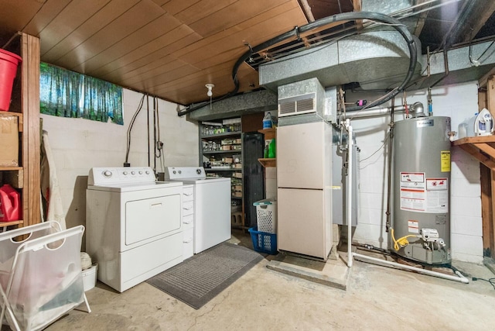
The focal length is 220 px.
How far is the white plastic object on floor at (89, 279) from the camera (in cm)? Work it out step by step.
Edges: (92, 264), (92, 289)
Real size ≈ 23.1 cm
Size in the image = 289 - 264 = 25 px
Depth = focal length * real size / size in the image = 220 * 23.1 / 25 = 203.3 cm
